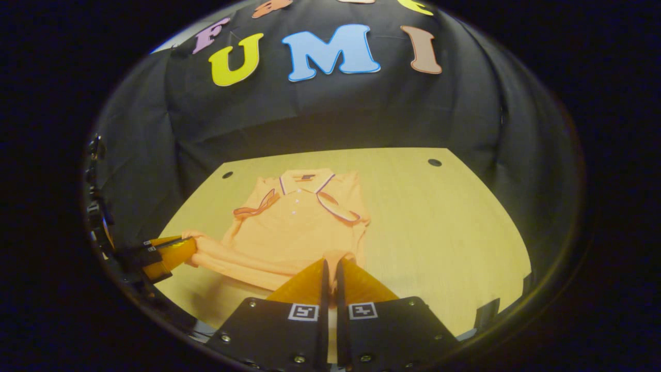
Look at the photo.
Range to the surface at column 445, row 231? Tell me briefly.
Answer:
In camera coordinates, the surface at column 445, row 231 has a depth of 28.2 cm.
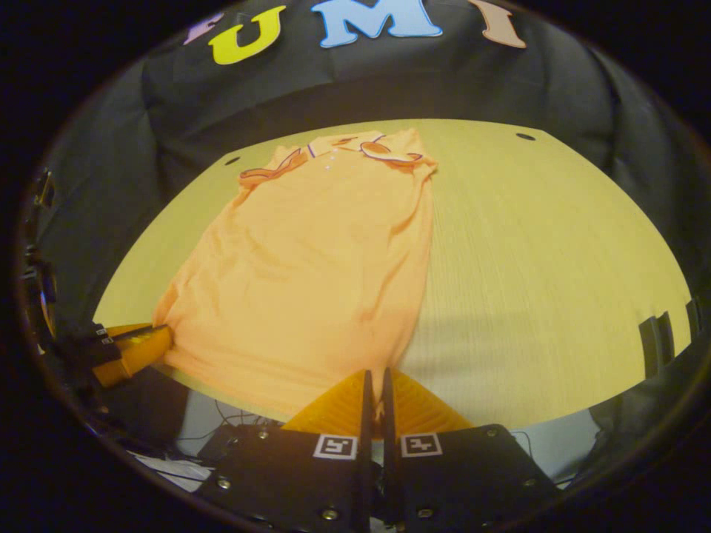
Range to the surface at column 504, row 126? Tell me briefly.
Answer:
In camera coordinates, the surface at column 504, row 126 has a depth of 46.0 cm.
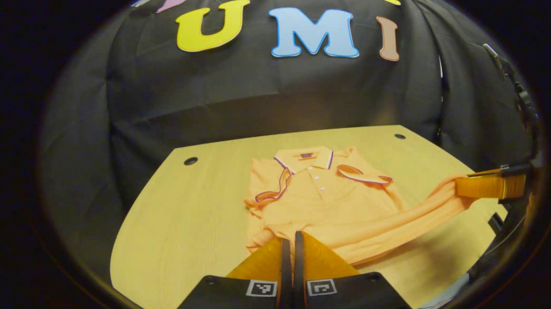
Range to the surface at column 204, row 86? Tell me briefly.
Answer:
In camera coordinates, the surface at column 204, row 86 has a depth of 65.2 cm.
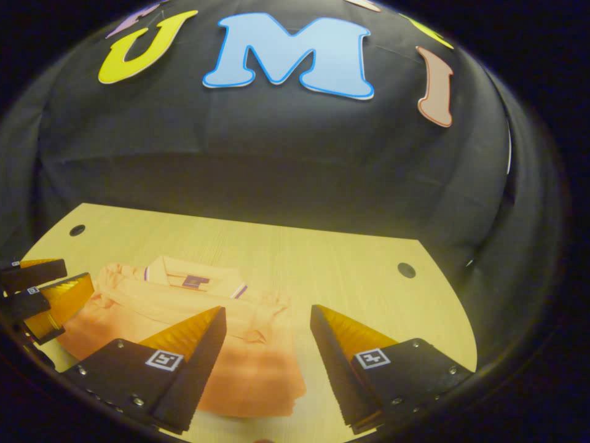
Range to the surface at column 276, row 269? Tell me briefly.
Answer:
In camera coordinates, the surface at column 276, row 269 has a depth of 34.3 cm.
